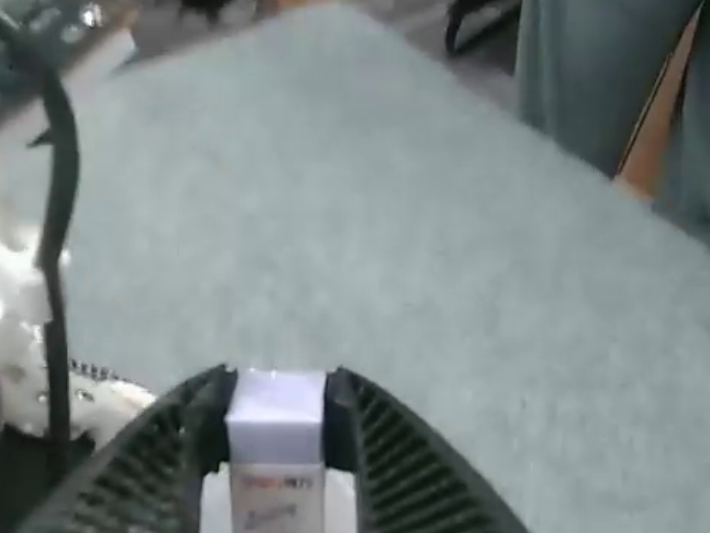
Calculate the distance from point (361, 65) to point (144, 165). In millimetres, please. Just the number.
=> 237
Estimate the extra distance from the camera to point (679, 345) compared with point (457, 485). In millimetres, please. Just the number.
=> 364
Work out how far point (240, 20) is from the camera's viewpoint. In millimetres, please. Just the number.
=> 1817
Given point (361, 65) and point (144, 165), return the one closer to the camera.
=> point (144, 165)
